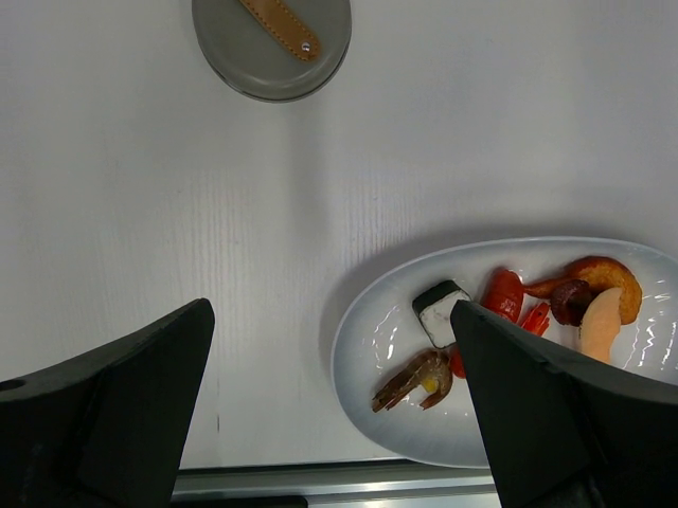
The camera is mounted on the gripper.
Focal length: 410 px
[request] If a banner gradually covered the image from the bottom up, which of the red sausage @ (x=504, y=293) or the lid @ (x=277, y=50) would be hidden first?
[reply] The red sausage
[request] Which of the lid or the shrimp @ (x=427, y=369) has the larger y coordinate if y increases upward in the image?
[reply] The lid
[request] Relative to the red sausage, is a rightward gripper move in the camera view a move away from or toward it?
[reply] Toward
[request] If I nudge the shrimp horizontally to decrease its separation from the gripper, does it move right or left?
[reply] Left
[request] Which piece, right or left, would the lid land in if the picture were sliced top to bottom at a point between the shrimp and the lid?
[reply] Left
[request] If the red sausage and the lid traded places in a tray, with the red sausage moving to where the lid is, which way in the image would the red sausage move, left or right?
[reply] Left
